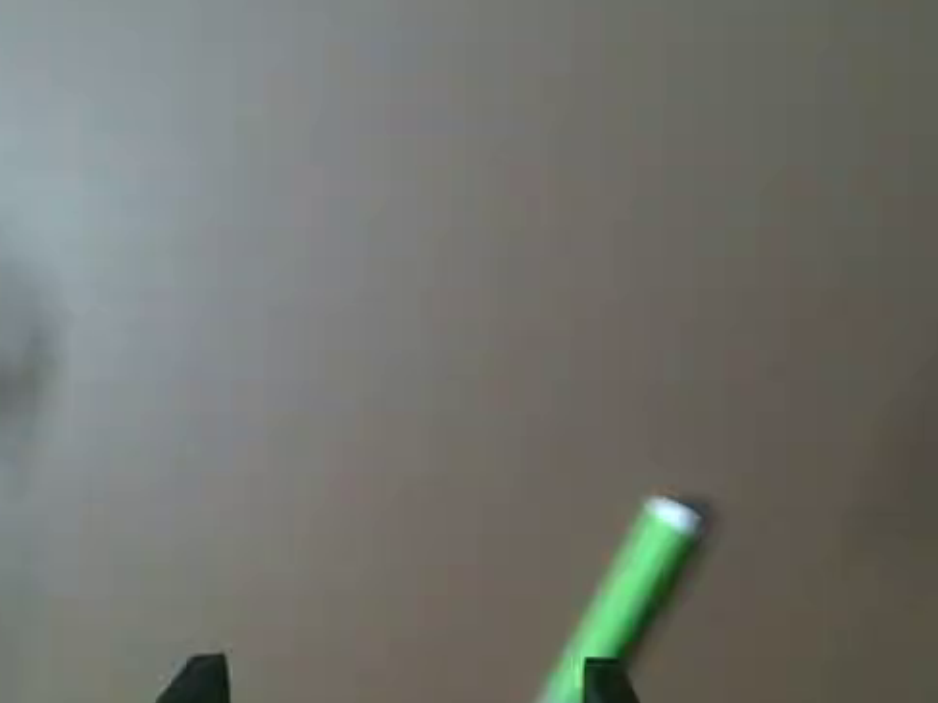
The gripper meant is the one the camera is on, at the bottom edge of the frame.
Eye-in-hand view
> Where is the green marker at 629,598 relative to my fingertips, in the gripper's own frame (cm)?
8.0 centimetres right, 3.5 centimetres down, 13.9 centimetres forward.
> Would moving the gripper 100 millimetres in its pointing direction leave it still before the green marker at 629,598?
Yes.
